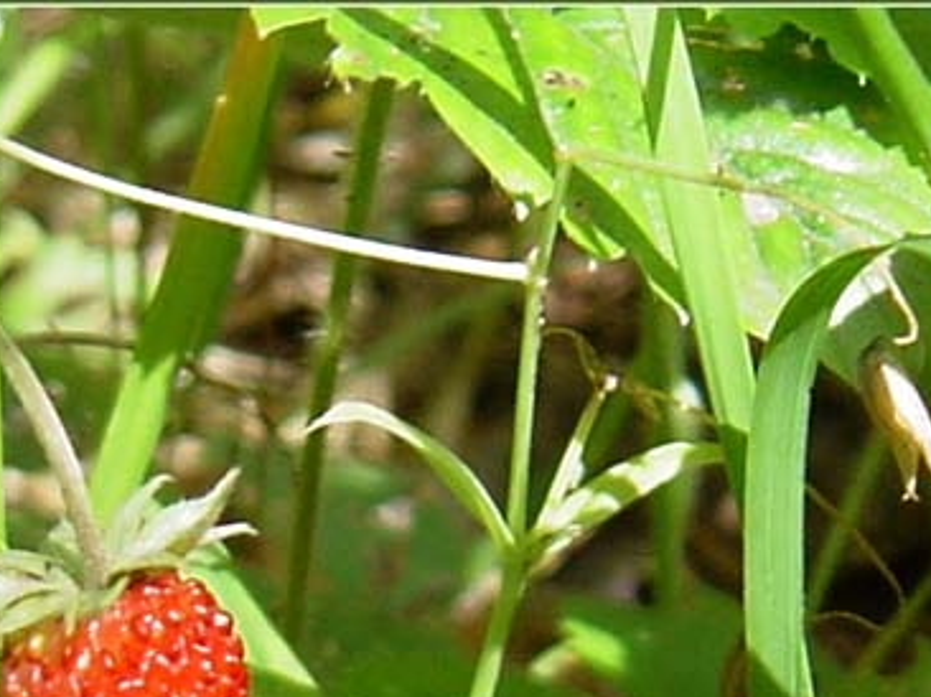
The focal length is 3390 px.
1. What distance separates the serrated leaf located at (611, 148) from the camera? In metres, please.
0.188m
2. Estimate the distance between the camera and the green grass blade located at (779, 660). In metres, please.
0.176m
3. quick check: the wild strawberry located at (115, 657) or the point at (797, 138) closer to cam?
the wild strawberry located at (115, 657)
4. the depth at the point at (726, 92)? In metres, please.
0.203m
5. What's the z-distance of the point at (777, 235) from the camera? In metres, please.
0.193m
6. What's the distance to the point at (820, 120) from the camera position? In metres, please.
0.200m
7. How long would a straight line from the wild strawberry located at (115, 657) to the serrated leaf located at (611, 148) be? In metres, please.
0.045m
